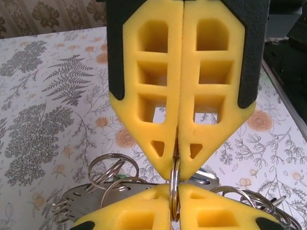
Checking: how far is pixel (265, 171) from my camera right now (m)? Leave out the unit. 0.298
Checking: how far is pixel (150, 28) from my camera right now (m)? Leave out the unit. 0.079
Checking: how far is pixel (240, 101) from my camera right now (m)? Leave out the unit. 0.074
Checking: how far is pixel (30, 171) from my camera right now (m)? Leave out the unit. 0.343
Checking: how far is pixel (43, 186) from my camera right now (m)? Leave out the unit. 0.325
